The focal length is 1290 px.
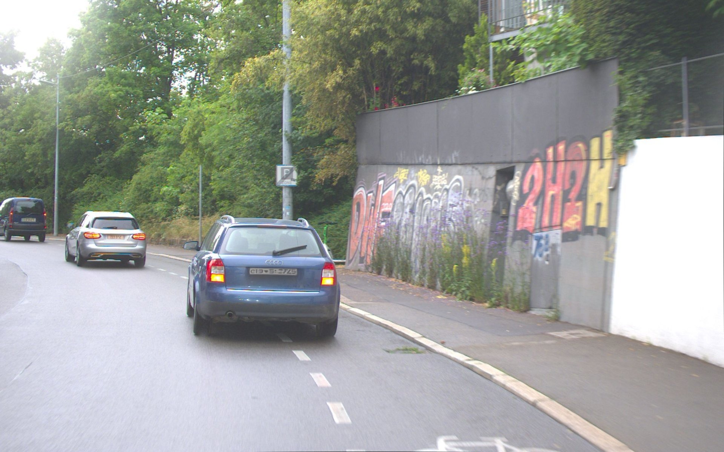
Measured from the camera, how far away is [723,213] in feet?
40.7

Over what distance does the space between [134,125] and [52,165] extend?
930cm

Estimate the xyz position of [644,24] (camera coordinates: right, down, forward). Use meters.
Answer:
(3.35, -2.30, 15.17)

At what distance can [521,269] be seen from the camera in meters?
18.8

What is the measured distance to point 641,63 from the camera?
50.0ft

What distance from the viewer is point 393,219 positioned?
28.0 m

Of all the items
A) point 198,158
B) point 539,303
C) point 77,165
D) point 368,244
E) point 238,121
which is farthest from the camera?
point 77,165

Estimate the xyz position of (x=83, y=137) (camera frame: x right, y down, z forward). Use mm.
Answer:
(-13857, -4202, 64737)

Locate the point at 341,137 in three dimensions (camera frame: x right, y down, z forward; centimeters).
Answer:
(-51, -240, 3730)

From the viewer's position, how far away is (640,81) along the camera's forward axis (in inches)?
592

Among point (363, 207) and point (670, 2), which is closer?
point (670, 2)

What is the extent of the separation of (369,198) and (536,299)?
1257 centimetres

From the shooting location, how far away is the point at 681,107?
48.8 ft

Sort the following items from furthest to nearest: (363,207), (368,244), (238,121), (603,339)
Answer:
(238,121), (363,207), (368,244), (603,339)

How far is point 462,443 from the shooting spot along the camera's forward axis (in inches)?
337

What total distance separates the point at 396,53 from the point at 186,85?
32007mm

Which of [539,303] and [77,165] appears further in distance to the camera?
[77,165]

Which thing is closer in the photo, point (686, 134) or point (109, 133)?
point (686, 134)

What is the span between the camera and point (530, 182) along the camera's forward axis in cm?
1932

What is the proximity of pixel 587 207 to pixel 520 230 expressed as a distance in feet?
9.54

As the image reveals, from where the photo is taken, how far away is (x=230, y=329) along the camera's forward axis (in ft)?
47.5

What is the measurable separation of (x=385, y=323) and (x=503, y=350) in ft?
12.6

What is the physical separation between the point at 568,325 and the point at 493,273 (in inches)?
155
